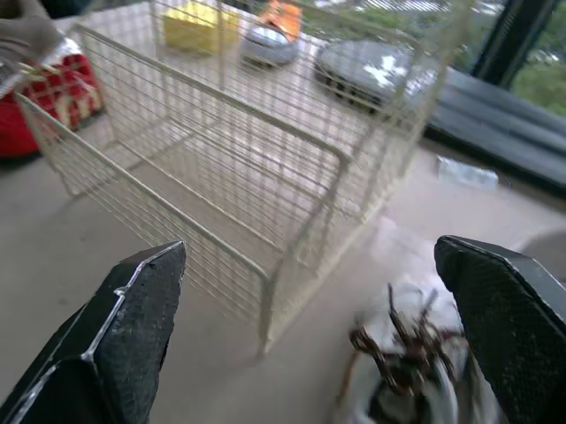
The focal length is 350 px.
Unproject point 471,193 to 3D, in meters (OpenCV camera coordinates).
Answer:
(0.207, -0.023, 0.370)

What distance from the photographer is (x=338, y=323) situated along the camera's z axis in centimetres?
26.0

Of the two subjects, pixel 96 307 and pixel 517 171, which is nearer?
pixel 96 307

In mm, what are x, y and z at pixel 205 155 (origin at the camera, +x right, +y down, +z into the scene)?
(-82, -64, 376)

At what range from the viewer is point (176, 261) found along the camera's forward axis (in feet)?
0.316

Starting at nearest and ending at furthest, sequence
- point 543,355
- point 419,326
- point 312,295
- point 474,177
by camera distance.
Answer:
point 543,355, point 419,326, point 312,295, point 474,177

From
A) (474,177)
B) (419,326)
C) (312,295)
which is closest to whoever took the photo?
(419,326)

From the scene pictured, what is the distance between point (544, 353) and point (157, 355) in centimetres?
7.9

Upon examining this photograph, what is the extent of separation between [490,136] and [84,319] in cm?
47.8

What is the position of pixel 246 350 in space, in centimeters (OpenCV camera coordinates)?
(-2.5, 9.6, 24.4)

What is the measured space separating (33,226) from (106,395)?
1.005ft

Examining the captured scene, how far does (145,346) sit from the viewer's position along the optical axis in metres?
0.073

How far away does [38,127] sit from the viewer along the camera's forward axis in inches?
11.11

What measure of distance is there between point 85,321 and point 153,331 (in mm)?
19

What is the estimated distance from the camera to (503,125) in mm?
443

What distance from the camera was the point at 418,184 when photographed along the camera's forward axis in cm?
37.3

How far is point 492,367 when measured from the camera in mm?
76

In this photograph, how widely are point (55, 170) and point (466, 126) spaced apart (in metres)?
0.465

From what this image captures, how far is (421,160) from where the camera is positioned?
402mm

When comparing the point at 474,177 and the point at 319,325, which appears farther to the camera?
the point at 474,177

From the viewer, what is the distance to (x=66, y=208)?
12.45 inches

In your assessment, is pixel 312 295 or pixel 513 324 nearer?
pixel 513 324

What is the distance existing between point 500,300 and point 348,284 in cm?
21.4
